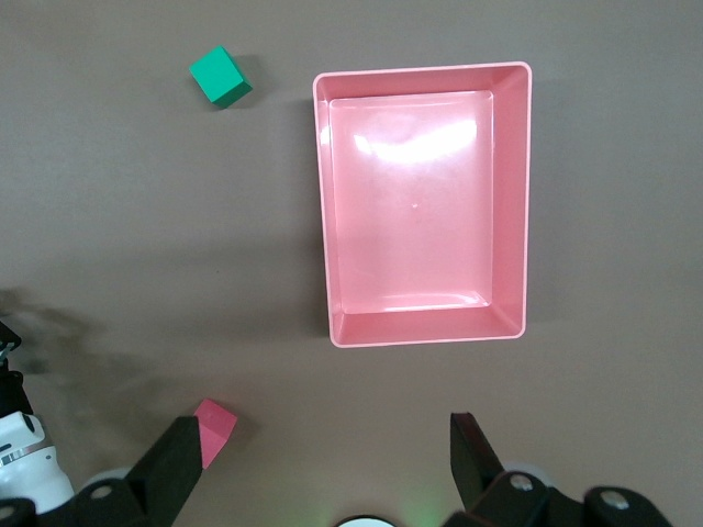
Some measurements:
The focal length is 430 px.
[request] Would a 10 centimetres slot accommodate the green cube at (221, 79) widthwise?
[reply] Yes.
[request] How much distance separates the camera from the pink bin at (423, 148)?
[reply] 56.9 centimetres.
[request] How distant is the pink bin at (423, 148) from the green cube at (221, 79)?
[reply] 26.8 centimetres.
